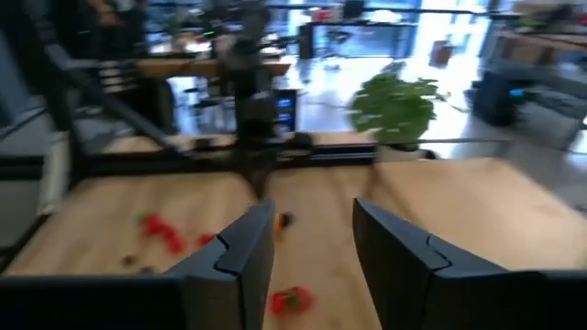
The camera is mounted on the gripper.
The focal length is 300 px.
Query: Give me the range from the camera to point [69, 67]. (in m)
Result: 0.510 m.
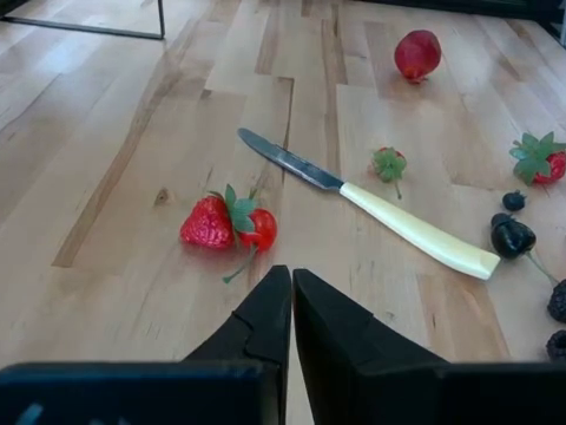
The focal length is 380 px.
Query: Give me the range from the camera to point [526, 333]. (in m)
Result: 0.223 m.
